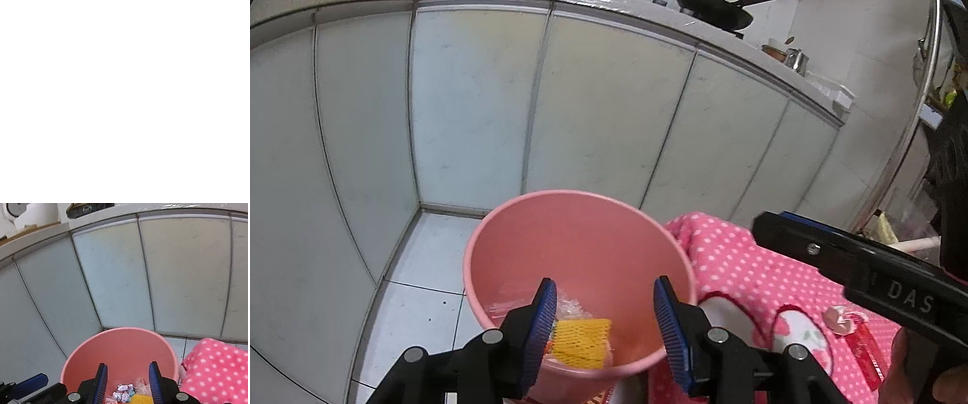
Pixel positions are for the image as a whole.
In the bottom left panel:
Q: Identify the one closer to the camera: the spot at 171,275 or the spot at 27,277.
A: spot at 27,277
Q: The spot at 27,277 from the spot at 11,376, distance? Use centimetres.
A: 41
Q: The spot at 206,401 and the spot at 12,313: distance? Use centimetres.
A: 66
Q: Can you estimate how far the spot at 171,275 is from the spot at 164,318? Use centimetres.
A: 26
